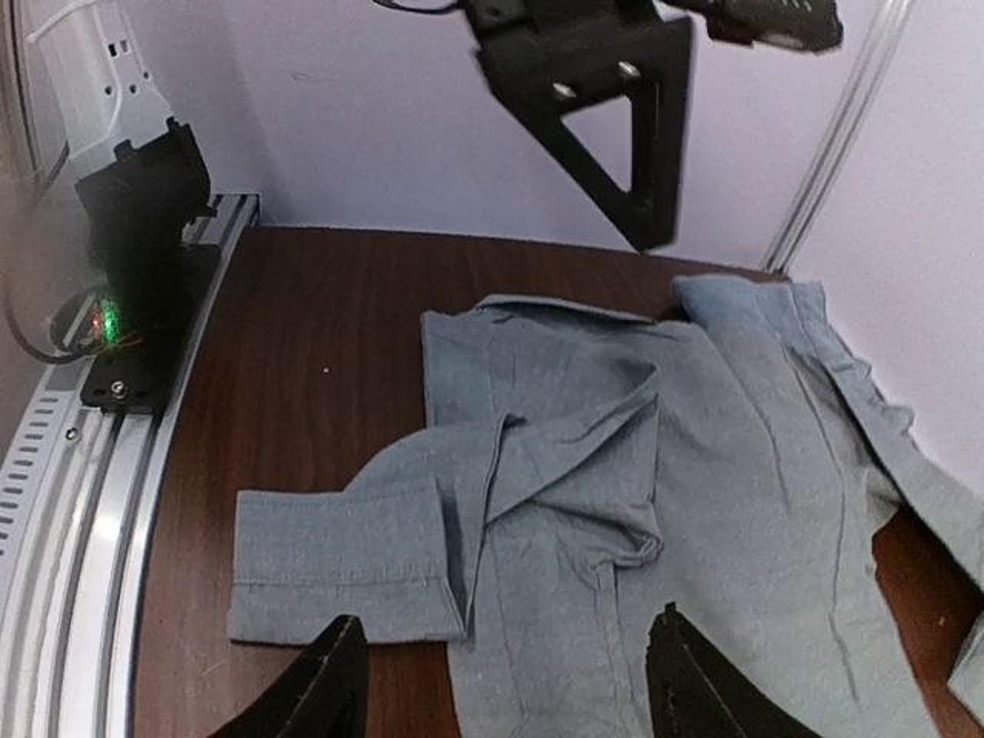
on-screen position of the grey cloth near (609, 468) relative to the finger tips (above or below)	above
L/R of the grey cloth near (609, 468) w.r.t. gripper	right
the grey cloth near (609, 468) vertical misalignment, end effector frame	down by 10 centimeters
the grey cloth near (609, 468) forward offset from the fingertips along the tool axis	20 centimeters
